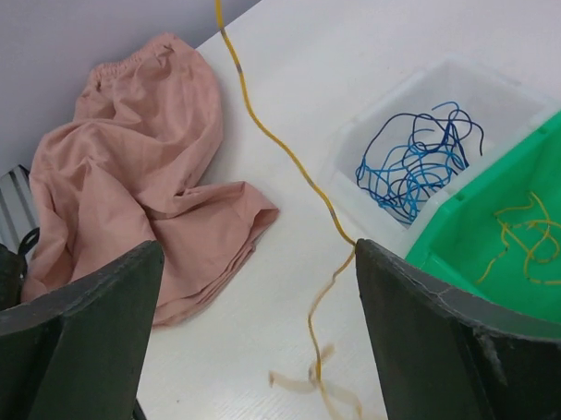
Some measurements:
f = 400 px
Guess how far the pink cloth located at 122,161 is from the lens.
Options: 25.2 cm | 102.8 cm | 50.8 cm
50.8 cm

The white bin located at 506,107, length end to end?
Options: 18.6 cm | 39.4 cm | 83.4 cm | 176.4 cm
18.6 cm

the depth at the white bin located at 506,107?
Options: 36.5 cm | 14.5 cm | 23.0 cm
36.5 cm

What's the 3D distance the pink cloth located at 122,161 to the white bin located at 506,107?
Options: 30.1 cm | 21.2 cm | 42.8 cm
42.8 cm

